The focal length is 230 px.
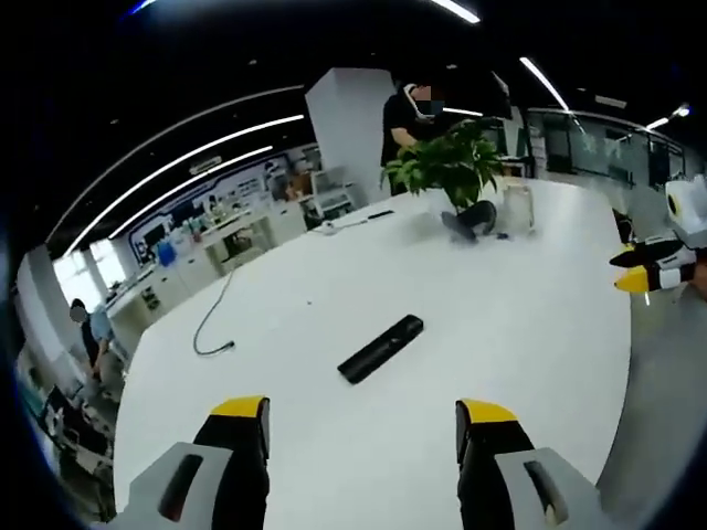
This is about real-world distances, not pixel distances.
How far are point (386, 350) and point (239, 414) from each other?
0.27 meters

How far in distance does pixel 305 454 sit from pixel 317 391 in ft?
0.33

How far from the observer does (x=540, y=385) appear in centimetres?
21.2

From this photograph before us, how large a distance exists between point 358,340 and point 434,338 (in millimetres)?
125

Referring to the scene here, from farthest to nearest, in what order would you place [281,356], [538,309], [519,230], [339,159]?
[339,159], [519,230], [281,356], [538,309]

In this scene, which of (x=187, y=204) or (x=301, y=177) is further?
(x=187, y=204)

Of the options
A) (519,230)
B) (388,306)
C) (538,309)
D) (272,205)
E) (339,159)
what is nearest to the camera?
(538,309)

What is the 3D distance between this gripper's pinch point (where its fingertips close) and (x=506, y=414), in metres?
0.08

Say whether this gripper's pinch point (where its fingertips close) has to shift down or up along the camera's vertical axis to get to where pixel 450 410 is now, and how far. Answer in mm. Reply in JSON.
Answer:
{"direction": "down", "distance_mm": 100}

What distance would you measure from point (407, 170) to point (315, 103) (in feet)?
10.78

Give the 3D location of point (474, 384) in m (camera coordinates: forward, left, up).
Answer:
(0.254, -0.138, -0.128)

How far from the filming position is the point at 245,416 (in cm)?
7.7

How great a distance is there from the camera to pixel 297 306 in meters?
0.52

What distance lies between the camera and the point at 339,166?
3.05 metres

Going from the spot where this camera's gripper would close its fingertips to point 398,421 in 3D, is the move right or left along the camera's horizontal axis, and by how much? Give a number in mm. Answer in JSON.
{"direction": "right", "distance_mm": 42}

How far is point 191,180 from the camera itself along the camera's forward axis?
10.789ft

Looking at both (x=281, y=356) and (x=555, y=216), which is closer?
(x=281, y=356)

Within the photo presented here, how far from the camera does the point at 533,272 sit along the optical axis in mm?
400

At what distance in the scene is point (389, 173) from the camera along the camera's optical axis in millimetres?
665

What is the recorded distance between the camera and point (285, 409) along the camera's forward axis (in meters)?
0.29

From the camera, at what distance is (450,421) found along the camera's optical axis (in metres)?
0.22

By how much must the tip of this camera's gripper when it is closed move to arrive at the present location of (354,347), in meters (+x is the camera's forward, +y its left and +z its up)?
(0.246, 0.016, -0.053)

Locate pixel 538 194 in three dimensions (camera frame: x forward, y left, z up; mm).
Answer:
(819, -814, 419)

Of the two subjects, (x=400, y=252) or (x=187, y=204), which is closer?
(x=400, y=252)

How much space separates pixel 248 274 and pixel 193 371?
0.47 metres

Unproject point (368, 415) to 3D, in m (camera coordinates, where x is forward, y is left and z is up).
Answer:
(0.260, -0.004, -0.165)

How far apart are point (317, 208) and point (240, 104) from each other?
2580 mm
